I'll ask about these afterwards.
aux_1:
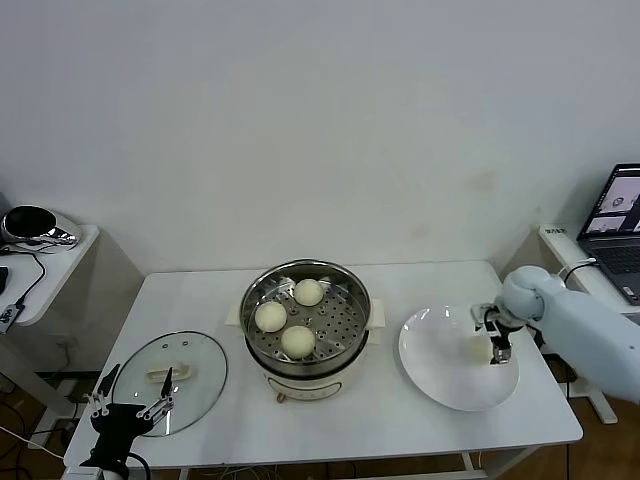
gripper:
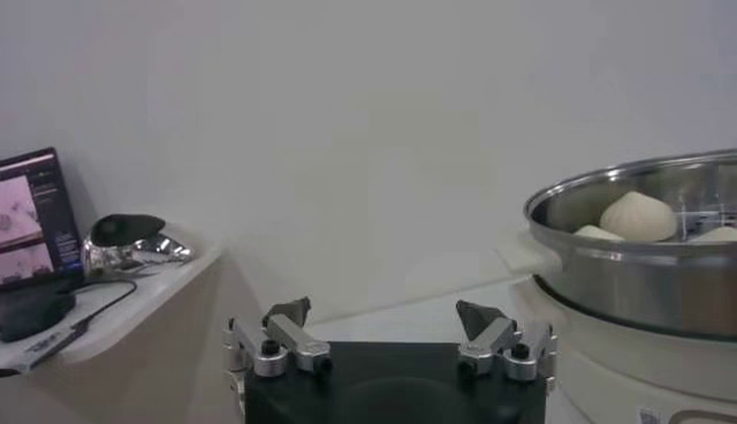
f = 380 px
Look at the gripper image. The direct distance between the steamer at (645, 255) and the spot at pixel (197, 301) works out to 0.747 m.
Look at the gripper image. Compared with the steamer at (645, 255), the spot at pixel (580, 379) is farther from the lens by 0.097 m.
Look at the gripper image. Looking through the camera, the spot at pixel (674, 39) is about 0.632 m away.
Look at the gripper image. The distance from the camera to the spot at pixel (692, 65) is 0.639 m.
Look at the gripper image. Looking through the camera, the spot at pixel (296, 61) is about 0.656 m away.
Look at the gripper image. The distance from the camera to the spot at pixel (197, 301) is 0.759 m.
